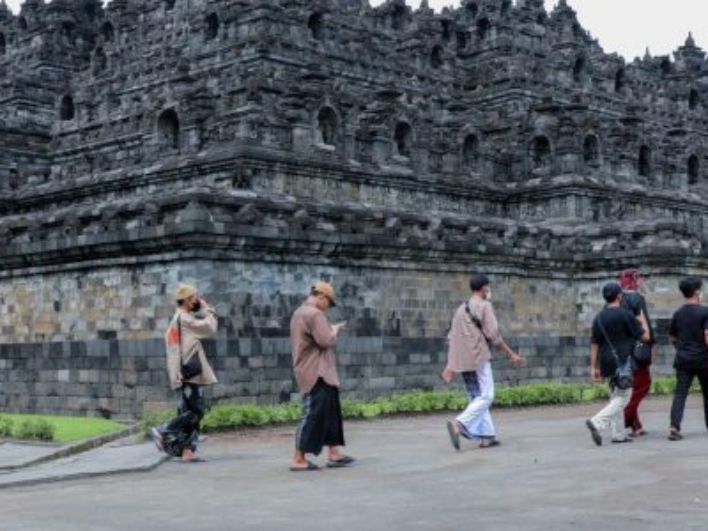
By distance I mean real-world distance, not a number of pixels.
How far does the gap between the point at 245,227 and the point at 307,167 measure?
9655 millimetres

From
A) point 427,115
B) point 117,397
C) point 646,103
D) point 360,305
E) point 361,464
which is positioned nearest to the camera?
point 361,464

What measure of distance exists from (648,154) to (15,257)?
24.5 m

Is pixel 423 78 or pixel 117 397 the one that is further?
pixel 423 78

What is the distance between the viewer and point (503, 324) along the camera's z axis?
108 feet

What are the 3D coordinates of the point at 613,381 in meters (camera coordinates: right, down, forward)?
(3.27, 1.46, 16.75)

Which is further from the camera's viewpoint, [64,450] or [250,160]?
[250,160]

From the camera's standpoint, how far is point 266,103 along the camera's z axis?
3452 centimetres

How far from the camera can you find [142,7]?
45325mm

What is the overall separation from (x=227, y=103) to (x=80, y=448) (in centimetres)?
1833

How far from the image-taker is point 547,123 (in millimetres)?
42238

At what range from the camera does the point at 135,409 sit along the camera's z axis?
22.6 meters

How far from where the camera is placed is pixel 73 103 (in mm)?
43896

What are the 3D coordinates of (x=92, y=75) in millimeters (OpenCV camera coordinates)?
(-8961, -6539, 44644)

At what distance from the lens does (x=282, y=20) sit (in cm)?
3922

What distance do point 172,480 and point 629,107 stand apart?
39.5 m

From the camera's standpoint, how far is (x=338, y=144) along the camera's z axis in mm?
36750

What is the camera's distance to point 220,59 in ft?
129

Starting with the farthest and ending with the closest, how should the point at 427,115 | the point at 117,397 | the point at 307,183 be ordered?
1. the point at 427,115
2. the point at 307,183
3. the point at 117,397

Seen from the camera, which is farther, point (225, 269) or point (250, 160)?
point (250, 160)

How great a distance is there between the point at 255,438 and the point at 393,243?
1014cm

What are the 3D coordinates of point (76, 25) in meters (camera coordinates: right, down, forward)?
(-11.28, -9.78, 52.94)

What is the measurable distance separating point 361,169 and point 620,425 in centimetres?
1797
